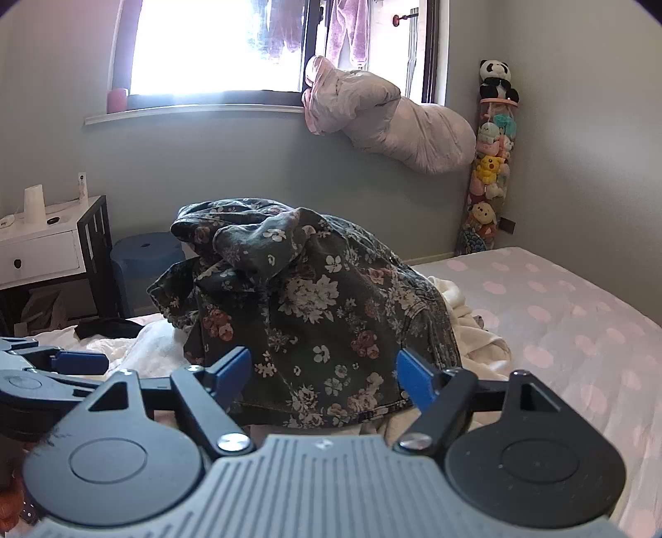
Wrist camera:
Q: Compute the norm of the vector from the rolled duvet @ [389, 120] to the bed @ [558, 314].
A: About 103.5 cm.
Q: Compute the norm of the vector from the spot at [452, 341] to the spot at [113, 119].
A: About 121.5 cm.
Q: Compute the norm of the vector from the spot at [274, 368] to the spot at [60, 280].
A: About 79.9 cm.
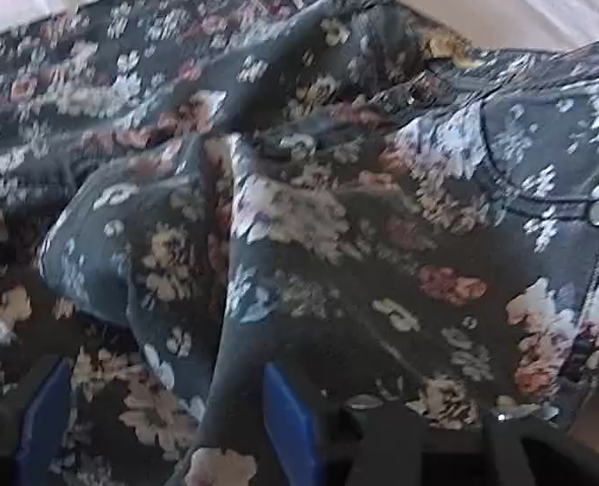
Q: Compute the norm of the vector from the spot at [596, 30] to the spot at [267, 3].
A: About 24.3 cm.
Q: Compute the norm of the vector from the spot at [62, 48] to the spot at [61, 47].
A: About 0.3 cm.
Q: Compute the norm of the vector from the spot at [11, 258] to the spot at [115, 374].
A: About 8.5 cm.
